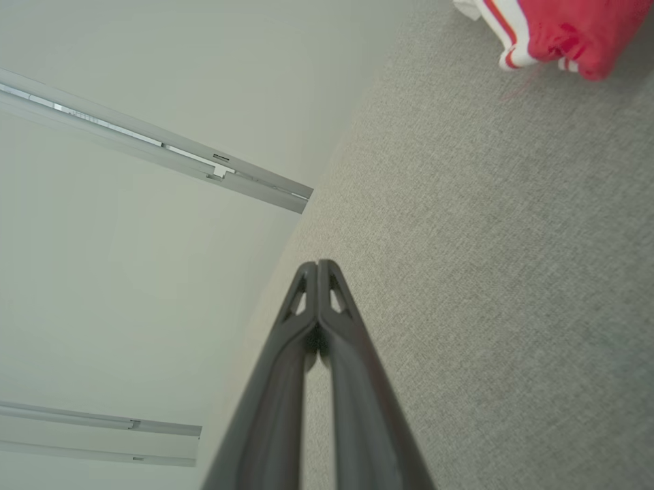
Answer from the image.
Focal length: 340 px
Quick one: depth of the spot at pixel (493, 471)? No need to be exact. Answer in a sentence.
The camera is separated from the spot at pixel (493, 471) by 15 centimetres.
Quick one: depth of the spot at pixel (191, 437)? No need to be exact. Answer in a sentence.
The camera is separated from the spot at pixel (191, 437) by 116 centimetres.
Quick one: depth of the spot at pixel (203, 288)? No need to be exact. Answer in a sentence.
The camera is separated from the spot at pixel (203, 288) by 86 centimetres.
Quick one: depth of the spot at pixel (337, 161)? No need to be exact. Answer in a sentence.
The camera is separated from the spot at pixel (337, 161) by 40 centimetres.
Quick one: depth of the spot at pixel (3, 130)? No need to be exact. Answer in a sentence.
The camera is separated from the spot at pixel (3, 130) by 58 centimetres.
